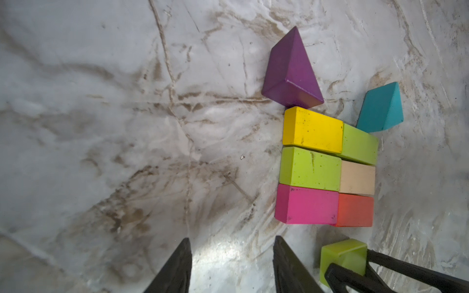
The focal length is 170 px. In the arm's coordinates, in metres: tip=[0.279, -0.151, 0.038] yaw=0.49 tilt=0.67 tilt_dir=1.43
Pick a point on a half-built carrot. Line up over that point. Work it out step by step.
Half-built carrot: at (315, 207)
Where the gripper would land: (215, 226)
Gap right in the picture ~ 0.085 m
Gap up in the picture ~ 0.008 m
Picture right, in the arm's axes = (cos(yaw), sin(yaw)) = (cos(0.49), sin(0.49)) = (0.882, 0.471)
Picture up, in the arm's axes = (-sin(yaw), cos(yaw)) = (-0.471, 0.882)
Move = gap right * picture right + gap up * picture up = 0.085 * (0.882, 0.471) + 0.008 * (-0.471, 0.882) = (0.071, 0.047) m
New position = tip + move = (0.279, -0.151) + (0.071, 0.047) = (0.350, -0.104) m
Length of the move = sqrt(0.071**2 + 0.047**2) = 0.085 m
Already lined up (within 0.02 m)? 0.085 >= 0.02, so no
